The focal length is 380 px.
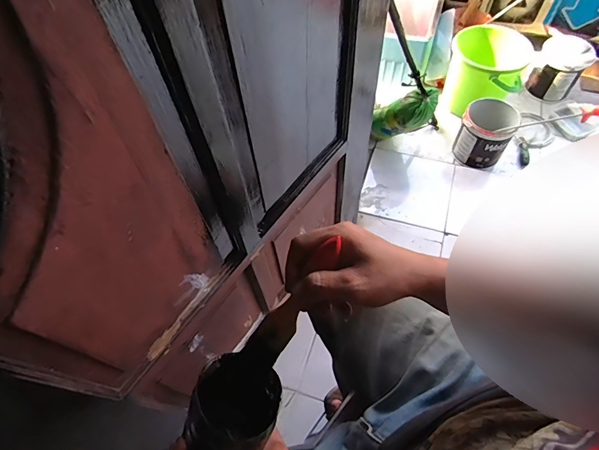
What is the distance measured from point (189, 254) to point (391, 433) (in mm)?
323

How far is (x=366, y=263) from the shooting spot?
0.30 meters

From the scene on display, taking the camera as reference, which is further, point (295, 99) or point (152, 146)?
point (295, 99)

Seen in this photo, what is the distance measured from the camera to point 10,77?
242 mm

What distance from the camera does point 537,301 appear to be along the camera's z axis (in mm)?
1375

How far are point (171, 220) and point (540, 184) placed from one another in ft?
4.81

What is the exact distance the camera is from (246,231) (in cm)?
59.5

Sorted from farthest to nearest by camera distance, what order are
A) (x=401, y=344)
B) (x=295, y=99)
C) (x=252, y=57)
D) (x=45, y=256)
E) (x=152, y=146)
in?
1. (x=295, y=99)
2. (x=401, y=344)
3. (x=252, y=57)
4. (x=152, y=146)
5. (x=45, y=256)

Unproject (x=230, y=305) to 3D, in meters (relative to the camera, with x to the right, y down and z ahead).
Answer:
(-0.130, 0.150, 0.710)

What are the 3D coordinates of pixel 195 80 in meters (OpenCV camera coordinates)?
(-0.097, -0.135, 0.352)

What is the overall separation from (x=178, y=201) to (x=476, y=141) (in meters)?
1.10

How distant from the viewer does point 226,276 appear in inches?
24.17

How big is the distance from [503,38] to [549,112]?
34.9cm

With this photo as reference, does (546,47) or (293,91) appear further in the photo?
(546,47)

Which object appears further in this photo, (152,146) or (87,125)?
(152,146)

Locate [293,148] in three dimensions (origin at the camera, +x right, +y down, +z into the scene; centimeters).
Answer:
(-1.0, -12.3, 59.9)

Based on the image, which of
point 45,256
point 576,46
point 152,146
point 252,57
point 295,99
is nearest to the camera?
point 45,256

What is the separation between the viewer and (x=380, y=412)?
46.3 cm

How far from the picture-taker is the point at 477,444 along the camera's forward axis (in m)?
0.34

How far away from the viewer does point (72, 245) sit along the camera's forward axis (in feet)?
1.11

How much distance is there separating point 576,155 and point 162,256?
1547mm

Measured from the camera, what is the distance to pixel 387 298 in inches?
11.65

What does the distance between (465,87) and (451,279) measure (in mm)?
694
